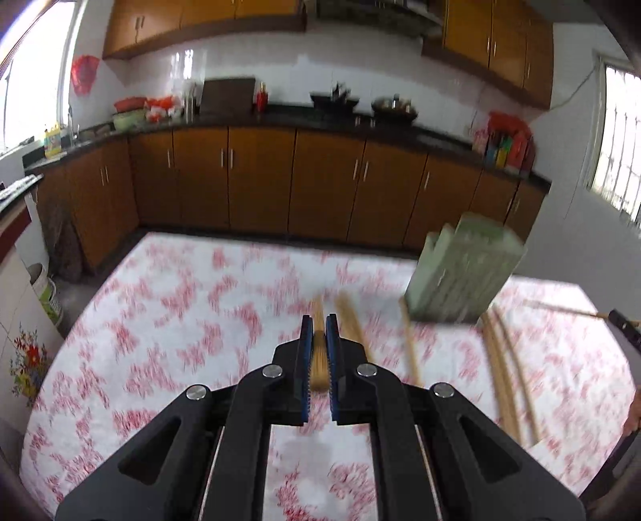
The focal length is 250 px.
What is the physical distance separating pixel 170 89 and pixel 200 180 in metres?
1.039

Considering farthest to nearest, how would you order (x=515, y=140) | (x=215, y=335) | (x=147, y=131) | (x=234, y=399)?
1. (x=515, y=140)
2. (x=147, y=131)
3. (x=215, y=335)
4. (x=234, y=399)

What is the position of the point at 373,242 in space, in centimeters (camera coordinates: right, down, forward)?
(34.5, -11.6, 157.2)

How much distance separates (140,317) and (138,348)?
48mm

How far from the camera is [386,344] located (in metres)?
0.278

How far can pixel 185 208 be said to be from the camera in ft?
4.613

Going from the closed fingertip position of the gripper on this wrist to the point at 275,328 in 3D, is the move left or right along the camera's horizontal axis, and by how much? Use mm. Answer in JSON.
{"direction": "left", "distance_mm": 52}

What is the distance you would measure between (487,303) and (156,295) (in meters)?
0.461

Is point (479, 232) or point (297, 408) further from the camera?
point (479, 232)

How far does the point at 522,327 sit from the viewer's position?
1.035 feet

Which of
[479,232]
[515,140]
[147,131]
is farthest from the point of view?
[515,140]

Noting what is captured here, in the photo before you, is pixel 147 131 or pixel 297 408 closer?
pixel 297 408

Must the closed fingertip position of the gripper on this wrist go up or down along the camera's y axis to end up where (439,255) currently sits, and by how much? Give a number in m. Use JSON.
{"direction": "up", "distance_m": 0.041}

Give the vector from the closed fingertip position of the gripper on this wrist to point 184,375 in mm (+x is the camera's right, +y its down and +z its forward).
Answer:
(-137, 81, 73)

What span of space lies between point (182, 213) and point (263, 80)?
110.8cm

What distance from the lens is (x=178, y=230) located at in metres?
1.512

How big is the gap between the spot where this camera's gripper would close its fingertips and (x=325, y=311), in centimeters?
18.0

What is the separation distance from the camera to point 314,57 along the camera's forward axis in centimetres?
131.6

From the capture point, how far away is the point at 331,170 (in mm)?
1295

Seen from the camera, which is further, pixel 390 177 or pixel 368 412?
pixel 390 177

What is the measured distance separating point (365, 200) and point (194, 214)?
1.080 metres

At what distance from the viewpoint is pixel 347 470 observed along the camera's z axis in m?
0.154

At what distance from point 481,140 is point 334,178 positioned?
52.80 inches

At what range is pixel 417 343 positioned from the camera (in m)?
0.282

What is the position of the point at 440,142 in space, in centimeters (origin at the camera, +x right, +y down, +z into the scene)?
(92.2, -90.2, 156.5)

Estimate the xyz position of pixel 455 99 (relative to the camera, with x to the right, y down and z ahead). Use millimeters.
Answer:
(1076, -1276, 1426)

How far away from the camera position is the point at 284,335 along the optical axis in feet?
0.889
